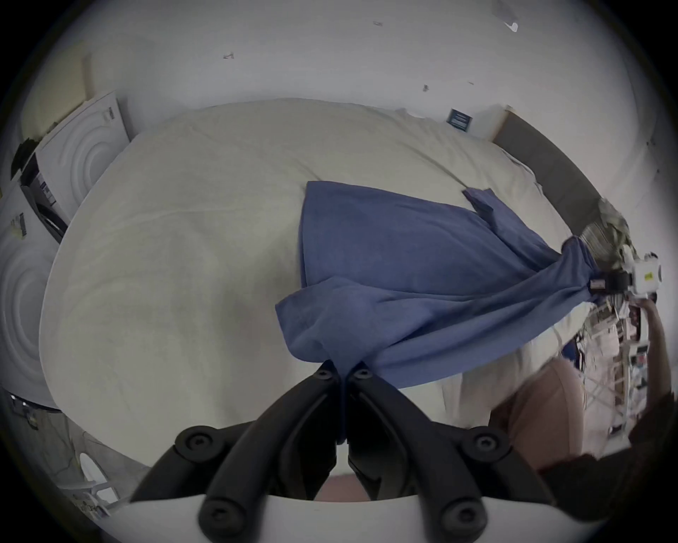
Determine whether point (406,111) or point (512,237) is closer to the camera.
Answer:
point (512,237)
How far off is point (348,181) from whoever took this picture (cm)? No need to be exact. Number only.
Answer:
37
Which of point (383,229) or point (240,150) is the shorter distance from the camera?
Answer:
point (383,229)
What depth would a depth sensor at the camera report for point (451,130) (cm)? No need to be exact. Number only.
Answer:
79
